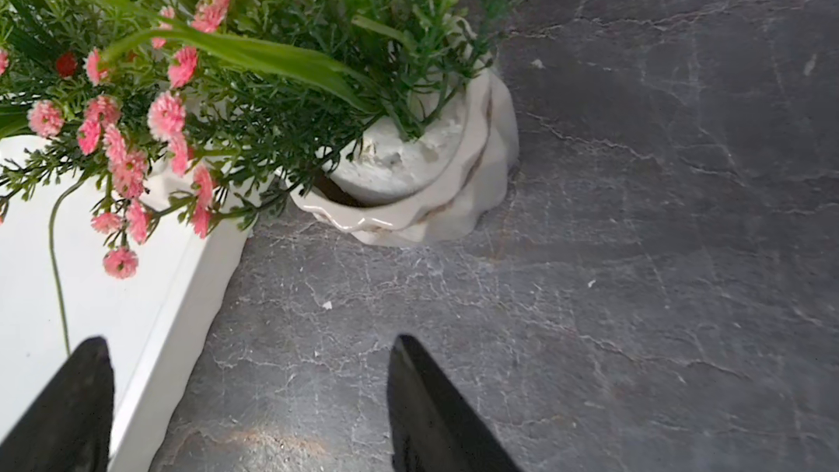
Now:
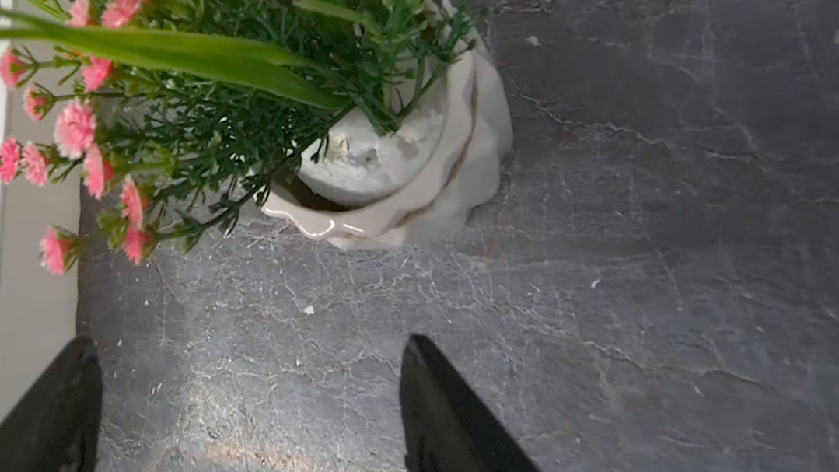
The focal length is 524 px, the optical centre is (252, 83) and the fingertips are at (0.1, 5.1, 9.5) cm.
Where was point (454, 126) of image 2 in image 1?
[472, 134]
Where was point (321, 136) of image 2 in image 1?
[356, 138]
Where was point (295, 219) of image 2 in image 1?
[328, 213]
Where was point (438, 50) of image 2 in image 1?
[460, 67]
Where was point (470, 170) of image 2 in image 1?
[484, 175]
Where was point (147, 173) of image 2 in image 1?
[215, 159]
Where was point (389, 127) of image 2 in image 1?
[414, 133]
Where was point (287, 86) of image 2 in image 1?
[340, 89]
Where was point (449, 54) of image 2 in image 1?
[470, 70]
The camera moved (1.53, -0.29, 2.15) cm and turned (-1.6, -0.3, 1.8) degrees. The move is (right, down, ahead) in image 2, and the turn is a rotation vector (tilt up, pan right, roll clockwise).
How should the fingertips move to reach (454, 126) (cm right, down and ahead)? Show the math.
Same point in image 1: (472, 134)
Lens distortion: small
With the camera's turn undone = (472, 134) rotated by (1.6, 0.3, -1.8) degrees = (476, 112)
Disparity in x = 476 - 454 = 22 px
Pixels from centre = 476 - 252 = 224 px
Depth = (focal length · move right - pixels from centre · move ahead) / disparity = (524 · 1.53 - 224 · 2.15) / 22 = (801.72 - 481.6) / 22 = 320.12 / 22 = 14.6 cm
Right of the camera = (x - centre x) · depth / focal length = (454 - 252) · 14.6 / 524 = 5.6 cm
Down from the camera = (y - centre y) · depth / focal length = (126 - 83) · 14.6 / 524 = 1.2 cm
From the fingertips = (right, down, depth) - fingertips = (5.6, 1.2, 14.6) - (0.1, 5.1, 9.5) = (5.5, -3.9, 5.1) cm
Would the fingertips close on that exact spot? no
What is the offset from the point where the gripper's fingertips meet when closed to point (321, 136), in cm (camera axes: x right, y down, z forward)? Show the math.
Same point in image 1: (356, 138)
Lens distortion: small
With the camera's turn undone = (356, 138) rotated by (1.6, 0.3, -1.8) degrees = (360, 120)
Disparity in x = 360 - 321 = 39 px
Pixels from centre = 360 - 252 = 108 px
Depth = (focal length · move right - pixels from centre · move ahead) / disparity = (524 · 1.53 - 108 · 2.15) / 39 = (801.72 - 232.2) / 39 = 569.52 / 39 = 14.6 cm
Right of the camera = (x - centre x) · depth / focal length = (321 - 252) · 14.6 / 524 = 1.9 cm
Down from the camera = (y - centre y) · depth / focal length = (136 - 83) · 14.6 / 524 = 1.5 cm
From the fingertips = (right, down, depth) - fingertips = (1.9, 1.5, 14.6) - (0.1, 5.1, 9.5) = (1.8, -3.6, 5.1) cm
Would the fingertips close on that exact spot? no
